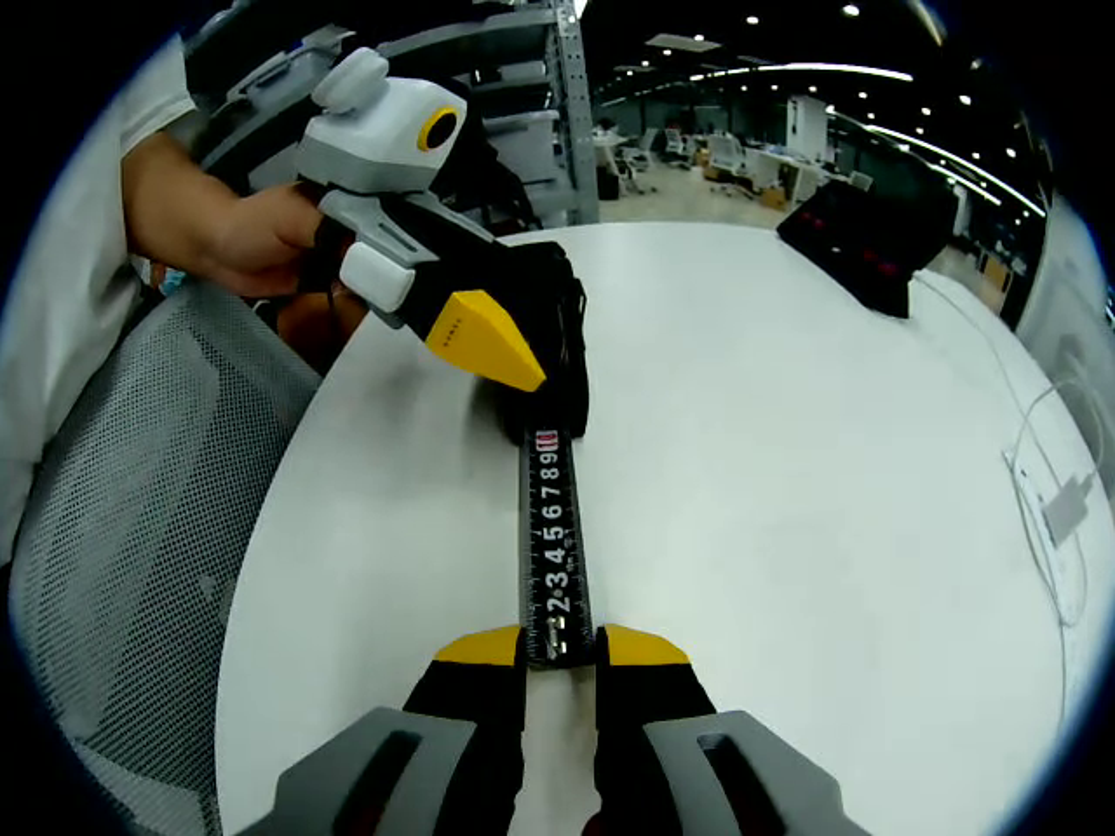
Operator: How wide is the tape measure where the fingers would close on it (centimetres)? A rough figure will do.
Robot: 2 centimeters or so.
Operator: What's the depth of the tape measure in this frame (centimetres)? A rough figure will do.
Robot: I'd estimate 11 centimeters.
